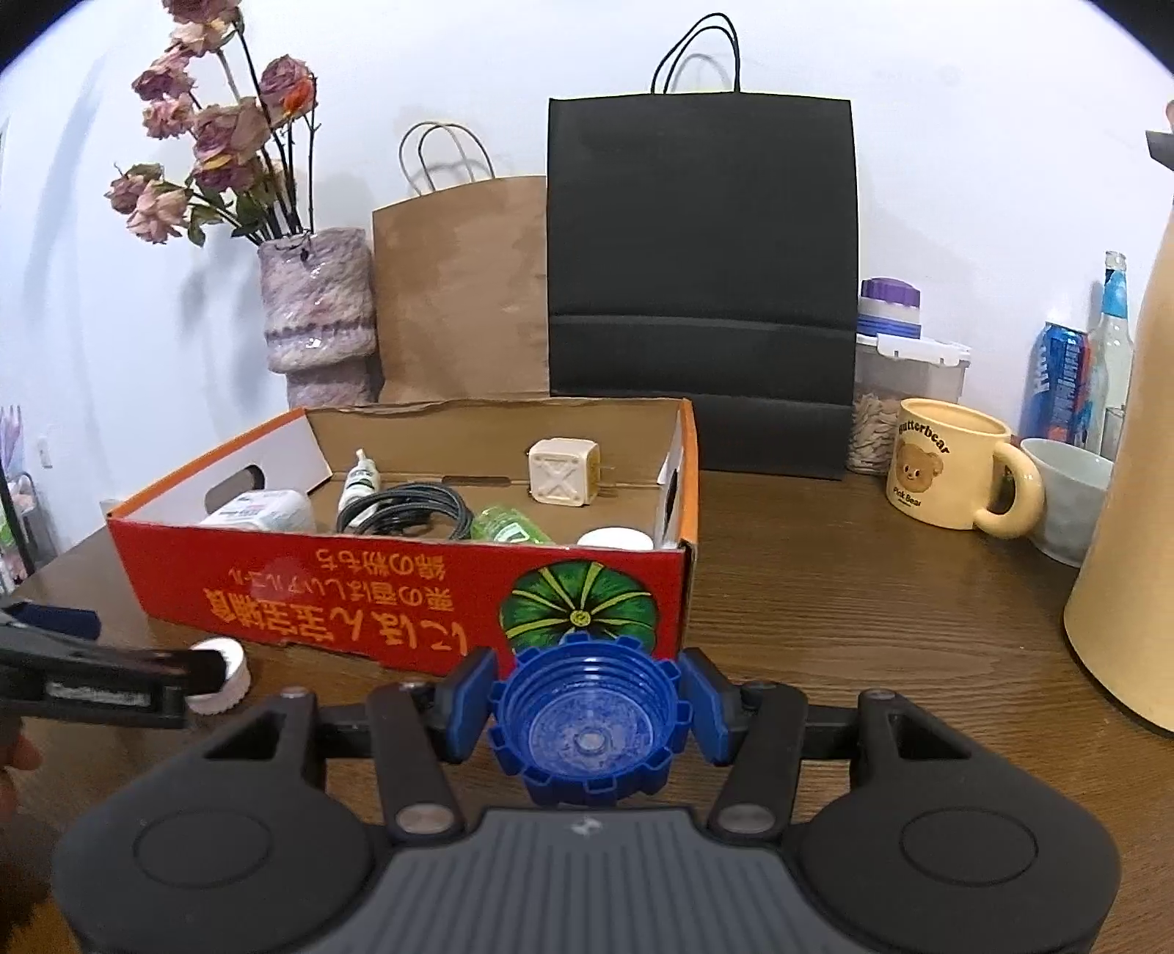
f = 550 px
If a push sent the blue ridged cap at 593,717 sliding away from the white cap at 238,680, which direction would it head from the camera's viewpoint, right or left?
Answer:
Right
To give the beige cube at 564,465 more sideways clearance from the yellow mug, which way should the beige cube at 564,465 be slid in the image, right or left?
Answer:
Left
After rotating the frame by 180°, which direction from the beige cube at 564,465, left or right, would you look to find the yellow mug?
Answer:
Left
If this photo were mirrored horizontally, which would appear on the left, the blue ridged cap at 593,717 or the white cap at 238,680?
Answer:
The blue ridged cap
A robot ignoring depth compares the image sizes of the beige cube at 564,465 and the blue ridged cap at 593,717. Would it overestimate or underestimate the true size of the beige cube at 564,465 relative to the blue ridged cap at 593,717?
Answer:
Underestimate
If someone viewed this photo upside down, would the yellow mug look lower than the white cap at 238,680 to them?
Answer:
Yes
